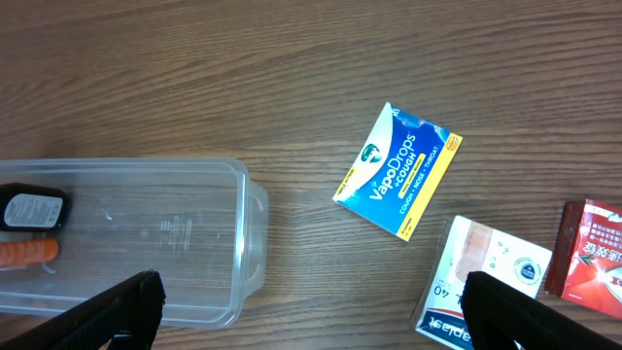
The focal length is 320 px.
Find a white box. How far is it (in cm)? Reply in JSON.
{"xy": [498, 255], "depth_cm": 26.3}
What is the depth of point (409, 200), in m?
0.294
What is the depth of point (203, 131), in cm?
37.9
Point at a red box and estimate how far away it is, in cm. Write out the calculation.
Position in the image: (593, 257)
Endpoints: (582, 304), (607, 204)
Size in pixels = sqrt((607 - 582)^2 + (304 - 204)^2) = 103 px
Real size ≈ 8.7 cm
Depth = focal length * real size / size in pixels = 320 * 8.7 / 103 = 27.0 cm
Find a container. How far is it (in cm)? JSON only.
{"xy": [180, 233], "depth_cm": 35.8}
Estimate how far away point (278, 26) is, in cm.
38.9
